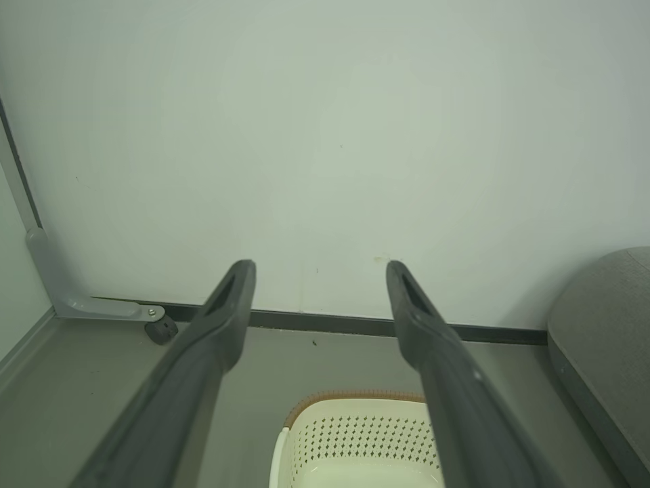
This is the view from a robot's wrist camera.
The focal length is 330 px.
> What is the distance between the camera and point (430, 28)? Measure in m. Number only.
0.46
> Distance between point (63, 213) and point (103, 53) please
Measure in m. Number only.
0.29
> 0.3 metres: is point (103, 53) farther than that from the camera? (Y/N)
Y.
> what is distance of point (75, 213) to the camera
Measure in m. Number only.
0.58
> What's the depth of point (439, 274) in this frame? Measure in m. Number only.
0.67
